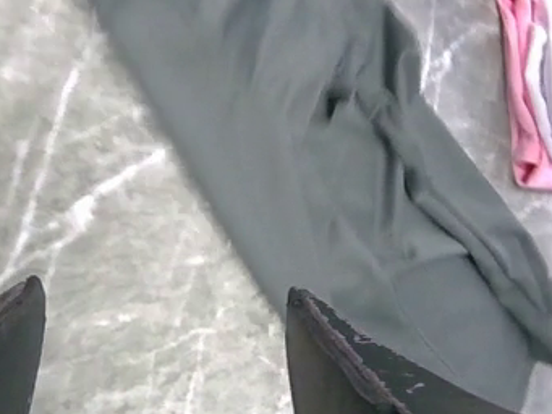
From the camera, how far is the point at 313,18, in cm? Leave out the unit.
46.1
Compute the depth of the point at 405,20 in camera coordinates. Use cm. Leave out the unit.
54.1
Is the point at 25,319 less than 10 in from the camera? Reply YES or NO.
YES
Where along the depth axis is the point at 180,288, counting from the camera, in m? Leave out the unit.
0.358
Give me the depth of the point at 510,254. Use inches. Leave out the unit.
24.4
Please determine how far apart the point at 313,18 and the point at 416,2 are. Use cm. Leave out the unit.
13.7
